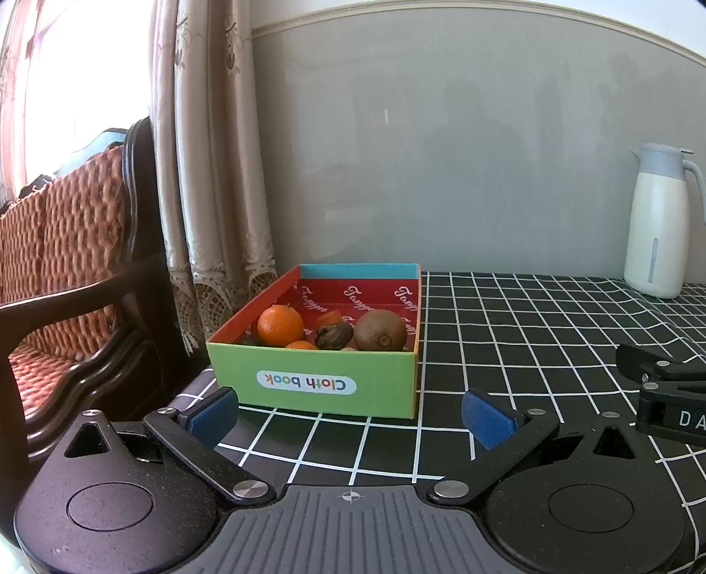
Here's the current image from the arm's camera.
[request] how far away is the point at x=307, y=257 from the camera in this shot
[reply] 699 millimetres
[request] Which object lies further away from the lens, the kiwi at pixel x=379, y=331 or the point at x=166, y=291?
[reply] The point at x=166, y=291
[request] Can you tell how far the point at x=120, y=365 is from the camera?
[reply] 564 millimetres
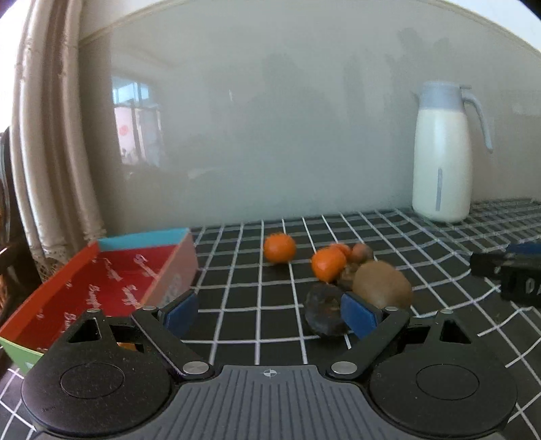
[request] how far away is the point at x=132, y=278 from the camera in this shot
[reply] 327 millimetres
[request] Which object lies further away from the lens, the kiwi at pixel x=383, y=283 or the checked cloth at pixel x=256, y=290?
[reply] The checked cloth
[request] Can you tell how far the red box at pixel x=112, y=281 is from the camera?
[reply] 325 millimetres
